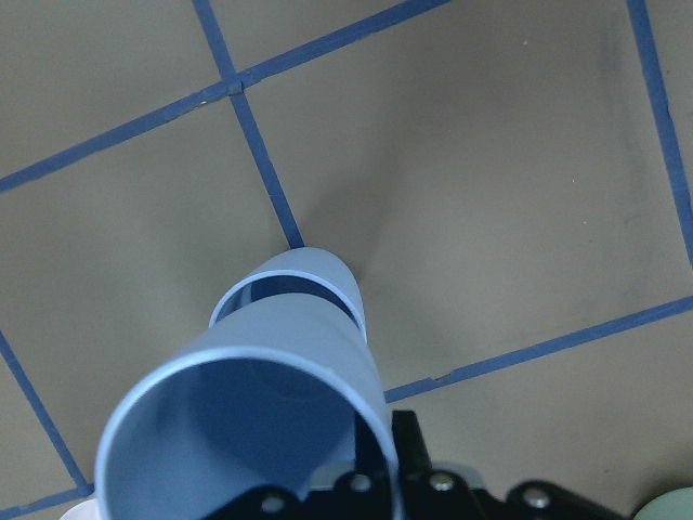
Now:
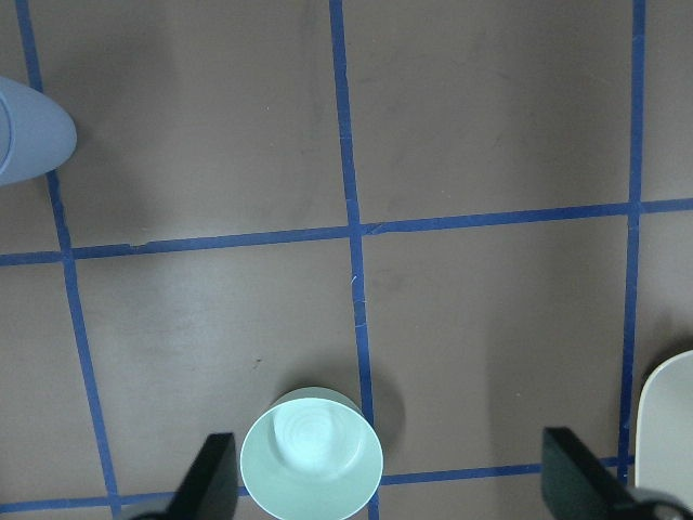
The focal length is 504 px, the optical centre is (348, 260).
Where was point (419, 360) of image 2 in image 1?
out of view
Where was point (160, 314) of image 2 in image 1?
[481, 446]
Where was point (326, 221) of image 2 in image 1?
[670, 294]
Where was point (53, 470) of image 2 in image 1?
out of view
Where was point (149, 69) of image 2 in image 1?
[420, 176]
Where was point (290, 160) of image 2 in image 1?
[613, 235]
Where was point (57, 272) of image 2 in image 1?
hidden
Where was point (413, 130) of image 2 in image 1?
out of view
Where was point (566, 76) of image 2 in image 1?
out of view
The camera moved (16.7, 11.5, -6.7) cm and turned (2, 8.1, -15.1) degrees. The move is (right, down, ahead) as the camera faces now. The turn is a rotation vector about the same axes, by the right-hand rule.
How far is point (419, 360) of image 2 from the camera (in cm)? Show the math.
Match in image 1: out of view, so can't triangulate
Depth by eye ≈ 44.8 cm
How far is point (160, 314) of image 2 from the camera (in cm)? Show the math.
Match in image 1: (481, 446)
Lens distortion: small
Corrected for the turn = (481, 446) rotated by (-2, -8.1, 15.1) degrees = (355, 481)
Parallax in x = 355 − 160 = 195 px
Pixels from centre = 355 − 348 = 7 px
Depth = (focal length × move right − pixels from centre × move ahead) / parallax = (504 × 16.7 − 7 × (-6.7)) / 195 = (8416.8 − (-46.9)) / 195 = 8463.7 / 195 = 43.4 cm
